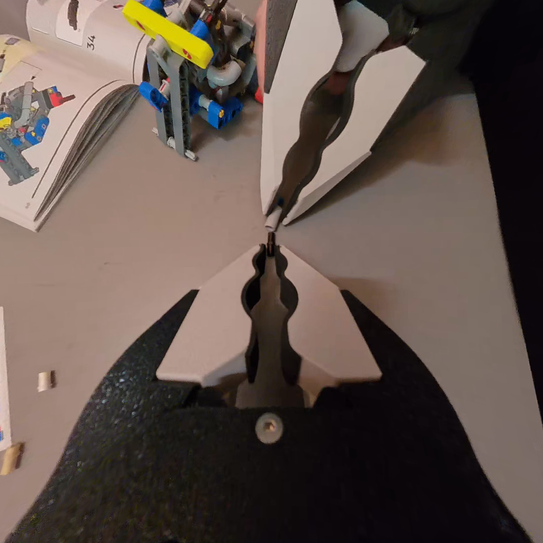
**For this image, is the small black pin located at (270, 239) less than 30 cm away from the camera?
Options: No | Yes**
Yes

**Find the distance between the partly built toy model located at (188, 73) and the camera.
Options: 2.6 cm | 7.9 cm | 4.5 cm | 13.8 cm**
13.8 cm

**Distance, the spot at (173, 383) to the small black pin located at (270, 239)?
Options: 20.9 cm | 5.4 cm | 10.7 cm | 41.0 cm**
10.7 cm

**Estimate the distance that separates the grey table located at (117, 264) and the open instruction booklet located at (58, 103).
Options: 6.8 cm | 21.4 cm | 3.9 cm | 12.1 cm**
12.1 cm

